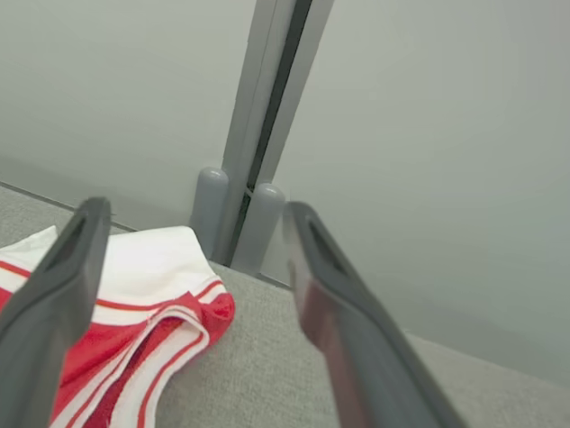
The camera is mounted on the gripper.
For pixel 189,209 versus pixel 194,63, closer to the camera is pixel 194,63.
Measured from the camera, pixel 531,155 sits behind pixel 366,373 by 38 cm.
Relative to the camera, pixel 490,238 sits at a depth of 52 cm.
